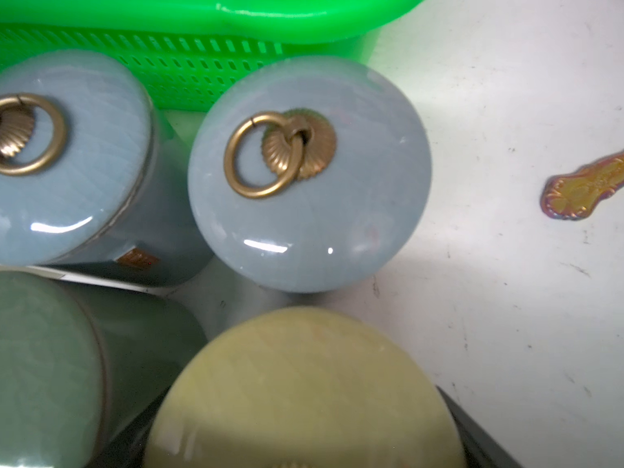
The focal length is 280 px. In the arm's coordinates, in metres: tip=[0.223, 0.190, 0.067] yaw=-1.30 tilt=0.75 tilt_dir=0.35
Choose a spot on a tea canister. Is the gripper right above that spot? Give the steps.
Tea canister: at (306, 381)
Where the gripper would land: (301, 399)
Offset right in the image ≈ 0.003 m
Offset up in the image ≈ 0.012 m
Image right, in the arm's axes = (cos(yaw), sin(yaw)) = (cos(-1.30), sin(-1.30)) = (0.267, -0.964)
Image up, in the arm's axes = (-sin(yaw), cos(yaw)) = (0.964, 0.267)
Move = offset right * image right + offset up * image up = 0.003 * (0.267, -0.964) + 0.012 * (0.964, 0.267) = (0.012, 0.000) m
New position = tip + move = (0.223, 0.190) + (0.012, 0.000) = (0.235, 0.190) m
Distance to move = sqrt(0.012^2 + 0.000^2) = 0.012 m
Lined up (within 0.02 m)? 0.012 < 0.02, so yes
